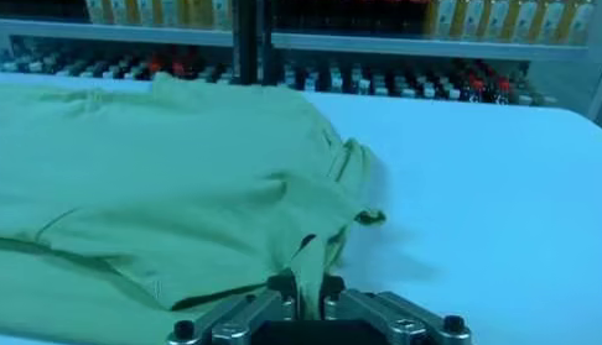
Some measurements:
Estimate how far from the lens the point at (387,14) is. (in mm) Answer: approximately 1162 millimeters
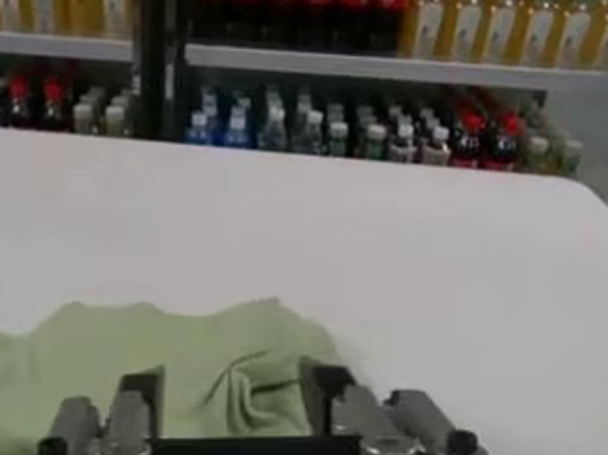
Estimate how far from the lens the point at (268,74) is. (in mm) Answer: approximately 1507 millimeters
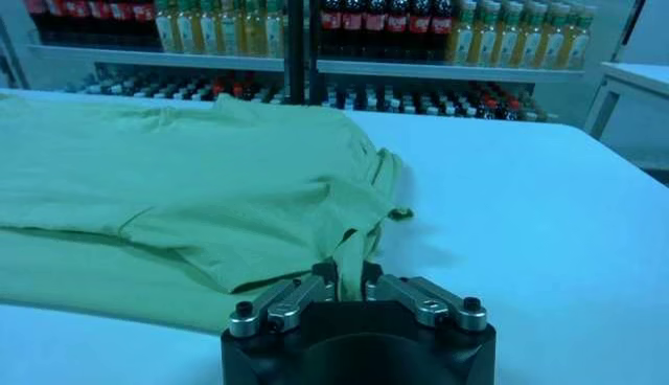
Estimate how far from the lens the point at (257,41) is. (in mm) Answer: approximately 1282 millimeters
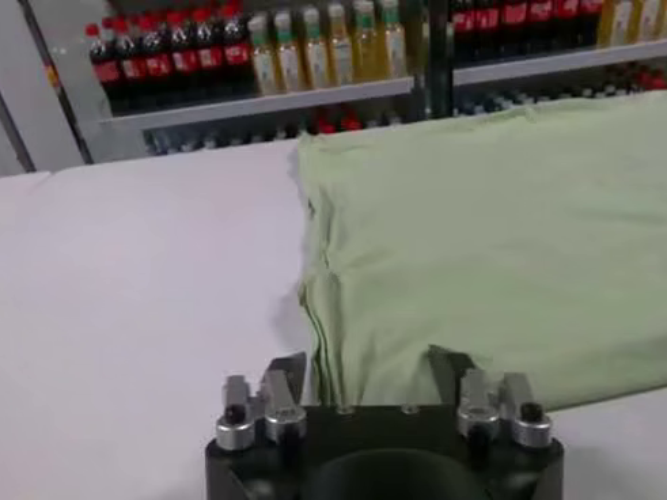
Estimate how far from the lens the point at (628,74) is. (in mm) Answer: approximately 1415 millimeters
